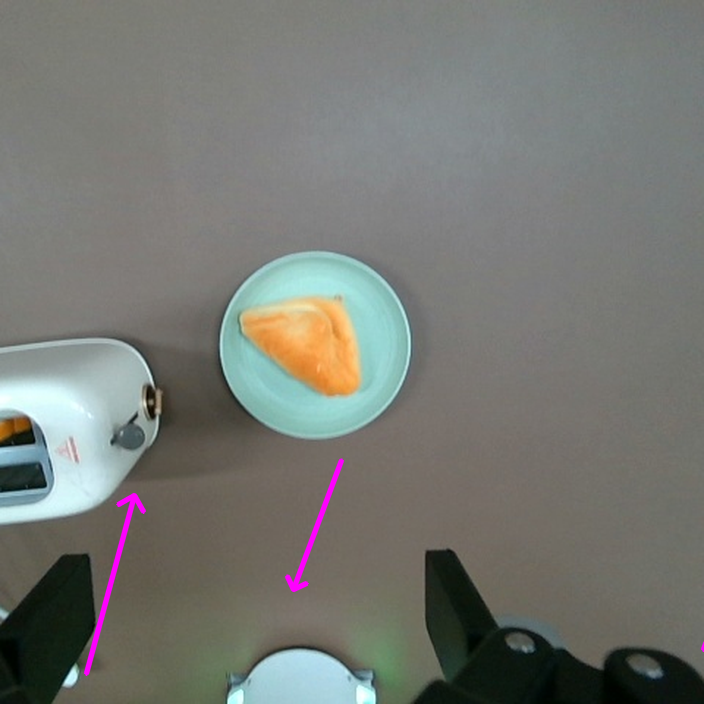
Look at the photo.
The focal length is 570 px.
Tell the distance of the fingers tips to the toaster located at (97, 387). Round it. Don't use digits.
Fifteen inches
